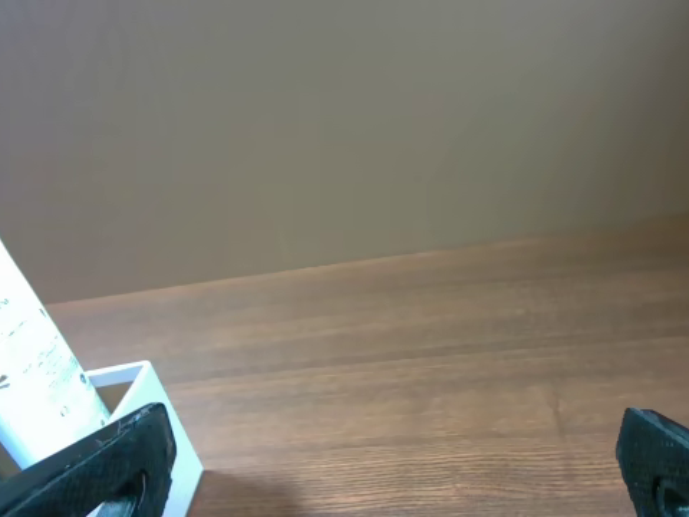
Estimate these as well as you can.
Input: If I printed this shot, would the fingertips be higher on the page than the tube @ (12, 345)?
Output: no
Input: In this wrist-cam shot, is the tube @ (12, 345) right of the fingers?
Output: no
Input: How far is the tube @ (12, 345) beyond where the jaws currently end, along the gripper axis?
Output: 128 mm
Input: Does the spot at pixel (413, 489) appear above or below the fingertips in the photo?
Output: below
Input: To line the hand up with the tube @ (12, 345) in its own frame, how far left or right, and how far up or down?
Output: left: 208 mm and down: 71 mm
